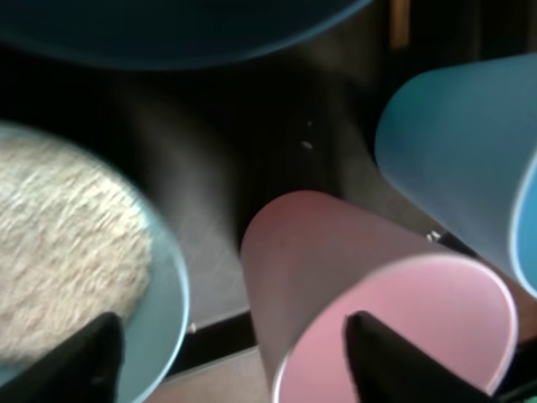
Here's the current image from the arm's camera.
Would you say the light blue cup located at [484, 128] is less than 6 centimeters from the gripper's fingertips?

No.

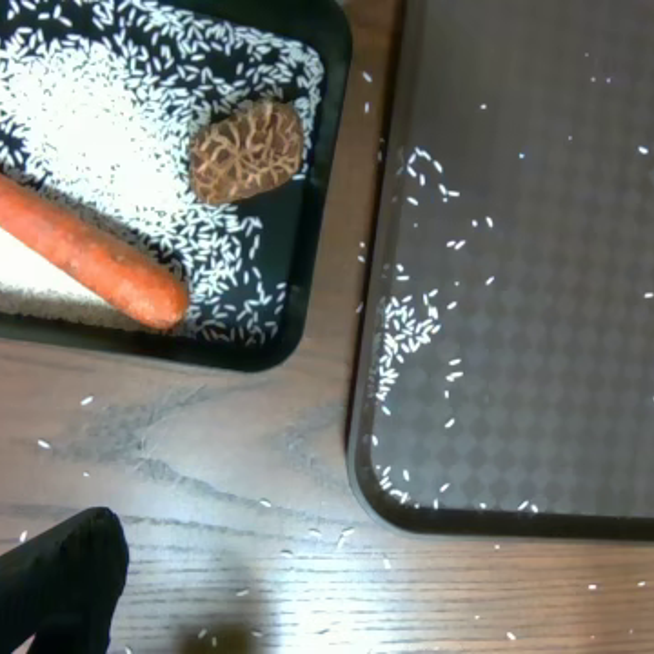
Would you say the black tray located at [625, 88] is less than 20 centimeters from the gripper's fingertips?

No.

